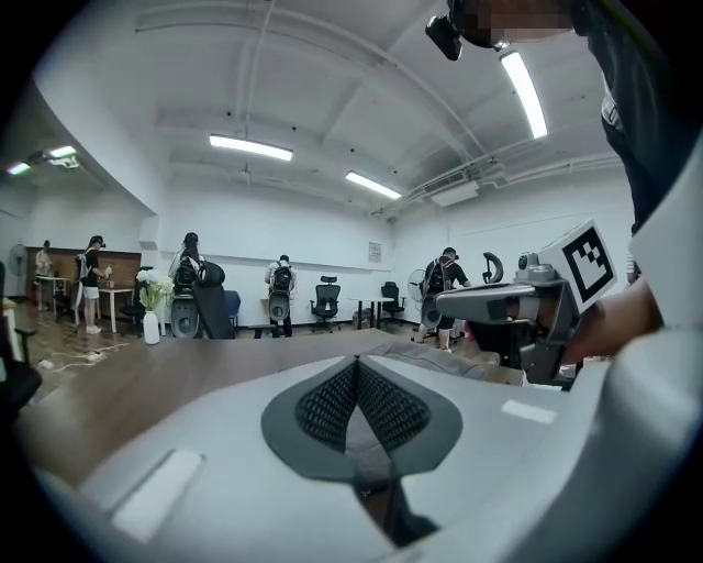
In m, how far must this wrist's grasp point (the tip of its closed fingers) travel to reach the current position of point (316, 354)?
0.548

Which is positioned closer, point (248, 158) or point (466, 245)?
point (248, 158)

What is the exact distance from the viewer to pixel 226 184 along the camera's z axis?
253.9 cm

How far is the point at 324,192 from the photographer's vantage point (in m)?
3.320

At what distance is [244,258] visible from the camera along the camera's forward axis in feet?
9.416

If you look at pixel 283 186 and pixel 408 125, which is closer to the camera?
pixel 408 125

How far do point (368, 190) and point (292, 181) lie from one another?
67.80 inches

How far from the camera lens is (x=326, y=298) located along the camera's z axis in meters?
3.236

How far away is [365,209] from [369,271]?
168.3 cm

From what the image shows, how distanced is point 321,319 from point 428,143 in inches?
158.87

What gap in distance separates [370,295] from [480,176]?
3622 mm

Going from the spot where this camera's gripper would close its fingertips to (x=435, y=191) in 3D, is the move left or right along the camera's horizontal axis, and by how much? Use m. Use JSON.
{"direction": "right", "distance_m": 1.566}

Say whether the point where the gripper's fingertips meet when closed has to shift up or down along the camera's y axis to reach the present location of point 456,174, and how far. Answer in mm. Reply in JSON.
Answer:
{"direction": "up", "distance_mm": 1850}

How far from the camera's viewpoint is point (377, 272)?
4.553 meters

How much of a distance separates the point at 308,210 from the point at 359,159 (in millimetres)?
1533

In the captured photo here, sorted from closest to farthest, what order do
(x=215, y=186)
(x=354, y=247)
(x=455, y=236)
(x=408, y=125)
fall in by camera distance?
(x=408, y=125) < (x=215, y=186) < (x=455, y=236) < (x=354, y=247)

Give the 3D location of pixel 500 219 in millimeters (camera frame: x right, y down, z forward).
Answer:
(2790, -1072, 2467)

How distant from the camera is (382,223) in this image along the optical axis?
467.7 centimetres

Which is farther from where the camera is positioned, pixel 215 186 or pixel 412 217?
pixel 412 217

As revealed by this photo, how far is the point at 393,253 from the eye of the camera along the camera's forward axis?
4776 millimetres

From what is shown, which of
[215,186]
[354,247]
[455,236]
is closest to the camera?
[215,186]

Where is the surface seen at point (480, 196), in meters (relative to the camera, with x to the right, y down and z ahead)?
(2.640, -1.655, 2.773)

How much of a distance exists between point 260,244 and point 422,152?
3.452 metres

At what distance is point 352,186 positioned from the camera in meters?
3.510

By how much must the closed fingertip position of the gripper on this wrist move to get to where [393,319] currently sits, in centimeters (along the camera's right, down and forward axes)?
(106.9, 113.8, 423.2)

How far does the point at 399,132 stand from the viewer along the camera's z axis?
6.722 ft

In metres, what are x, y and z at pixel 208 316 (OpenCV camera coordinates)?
(-0.858, 0.240, 0.777)
